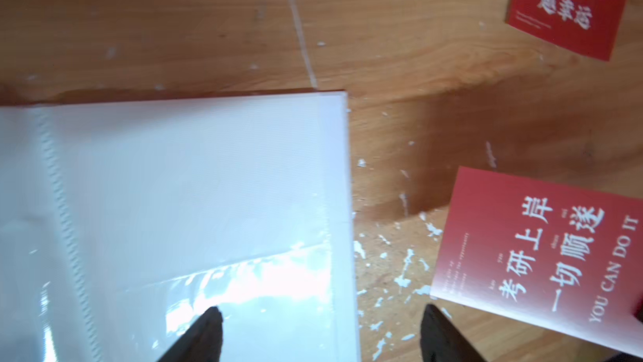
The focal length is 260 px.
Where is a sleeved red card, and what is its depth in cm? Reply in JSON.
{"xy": [556, 257], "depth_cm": 18.0}
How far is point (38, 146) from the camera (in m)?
0.159
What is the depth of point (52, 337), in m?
0.174
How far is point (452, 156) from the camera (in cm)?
25.4
